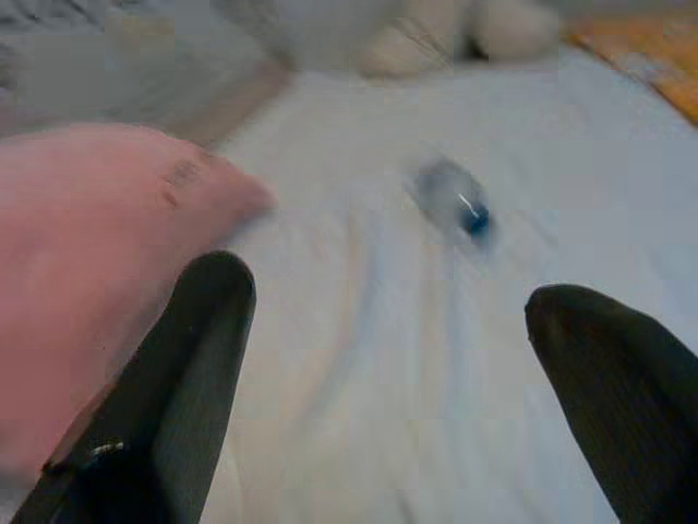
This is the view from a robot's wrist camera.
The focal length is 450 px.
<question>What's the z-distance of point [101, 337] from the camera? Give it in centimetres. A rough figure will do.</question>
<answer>around 31 centimeters</answer>
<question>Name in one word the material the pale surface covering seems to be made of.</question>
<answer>fabric</answer>
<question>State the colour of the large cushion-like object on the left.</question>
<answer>pink</answer>
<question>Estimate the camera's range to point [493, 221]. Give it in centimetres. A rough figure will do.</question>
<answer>around 49 centimeters</answer>
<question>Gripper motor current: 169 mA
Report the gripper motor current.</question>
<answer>169 mA</answer>
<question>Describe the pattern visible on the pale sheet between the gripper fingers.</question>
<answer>faint blue and tan stripes</answer>
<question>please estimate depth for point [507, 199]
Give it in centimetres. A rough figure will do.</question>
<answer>around 52 centimeters</answer>
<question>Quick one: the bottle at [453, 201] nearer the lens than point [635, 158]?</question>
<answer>yes</answer>
